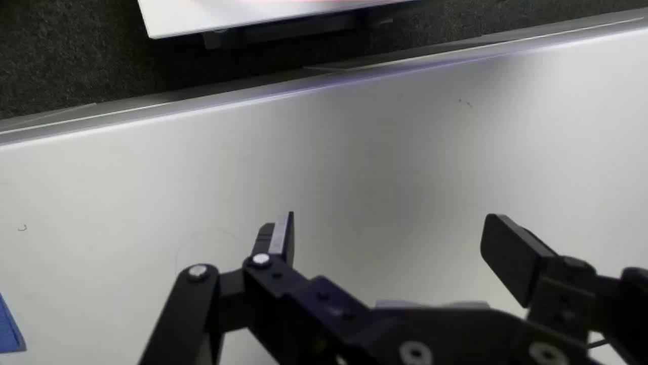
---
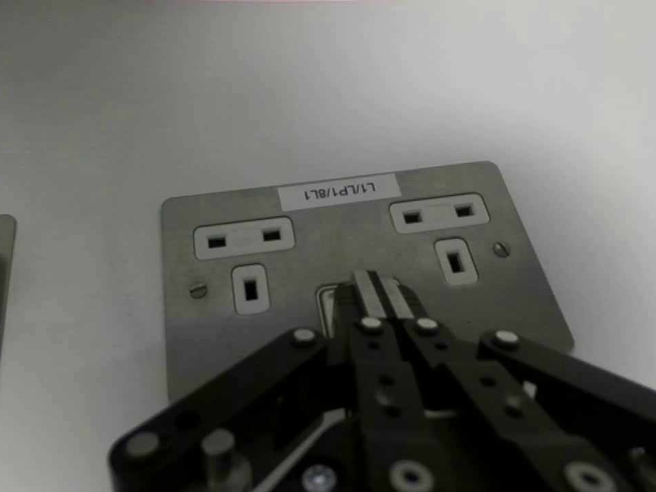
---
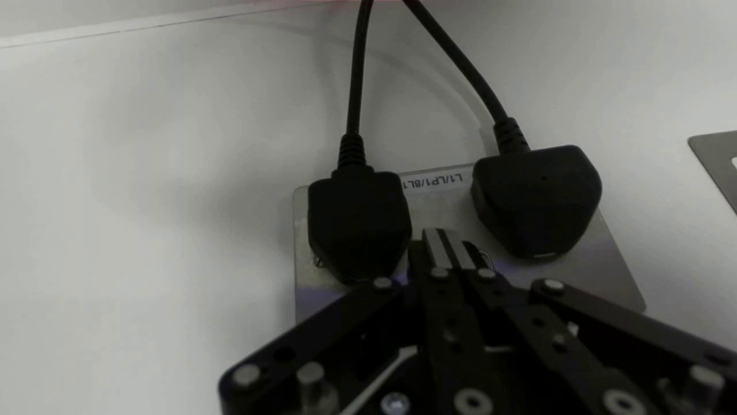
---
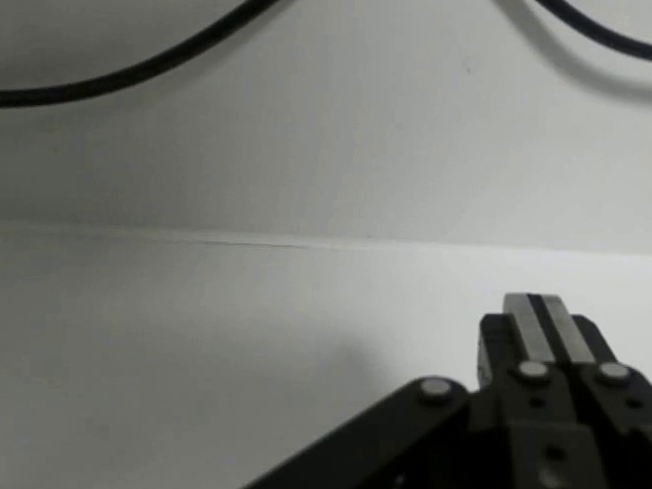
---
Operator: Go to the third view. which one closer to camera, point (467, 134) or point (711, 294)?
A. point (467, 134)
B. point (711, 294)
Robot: B. point (711, 294)
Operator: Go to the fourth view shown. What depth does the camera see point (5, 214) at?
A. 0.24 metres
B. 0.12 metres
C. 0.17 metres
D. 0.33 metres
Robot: D. 0.33 metres
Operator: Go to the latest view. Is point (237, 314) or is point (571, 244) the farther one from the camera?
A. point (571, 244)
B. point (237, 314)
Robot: A. point (571, 244)
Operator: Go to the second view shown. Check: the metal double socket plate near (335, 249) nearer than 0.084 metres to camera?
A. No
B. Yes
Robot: A. No
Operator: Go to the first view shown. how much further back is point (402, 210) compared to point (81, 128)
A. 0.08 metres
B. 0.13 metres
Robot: A. 0.08 metres
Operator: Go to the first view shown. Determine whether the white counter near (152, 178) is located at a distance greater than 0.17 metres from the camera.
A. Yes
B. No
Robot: A. Yes
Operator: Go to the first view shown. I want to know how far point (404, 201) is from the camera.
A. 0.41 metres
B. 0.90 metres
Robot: A. 0.41 metres
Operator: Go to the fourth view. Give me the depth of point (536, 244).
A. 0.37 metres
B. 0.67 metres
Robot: A. 0.37 metres
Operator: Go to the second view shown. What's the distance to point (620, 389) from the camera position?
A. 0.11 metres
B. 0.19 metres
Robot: A. 0.11 metres
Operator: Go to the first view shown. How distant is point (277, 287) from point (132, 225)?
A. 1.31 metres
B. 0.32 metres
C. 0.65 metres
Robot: B. 0.32 metres
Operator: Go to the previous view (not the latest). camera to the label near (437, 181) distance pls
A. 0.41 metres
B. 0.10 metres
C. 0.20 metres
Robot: C. 0.20 metres
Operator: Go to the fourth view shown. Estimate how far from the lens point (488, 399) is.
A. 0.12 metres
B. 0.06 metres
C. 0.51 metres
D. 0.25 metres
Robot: A. 0.12 metres
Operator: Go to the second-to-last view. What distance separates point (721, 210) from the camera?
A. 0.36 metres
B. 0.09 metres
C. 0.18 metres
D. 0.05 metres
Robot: C. 0.18 metres
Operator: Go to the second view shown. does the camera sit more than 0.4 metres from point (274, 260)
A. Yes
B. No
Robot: B. No
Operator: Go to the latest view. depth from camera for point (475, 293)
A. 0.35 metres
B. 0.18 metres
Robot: A. 0.35 metres
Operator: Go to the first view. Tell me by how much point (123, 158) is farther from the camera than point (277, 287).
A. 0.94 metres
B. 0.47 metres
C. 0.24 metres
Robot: C. 0.24 metres
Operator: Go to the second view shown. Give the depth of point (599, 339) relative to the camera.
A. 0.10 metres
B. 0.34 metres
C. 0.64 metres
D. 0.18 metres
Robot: D. 0.18 metres
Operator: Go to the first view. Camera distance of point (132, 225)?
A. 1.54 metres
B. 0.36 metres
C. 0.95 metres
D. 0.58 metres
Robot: B. 0.36 metres
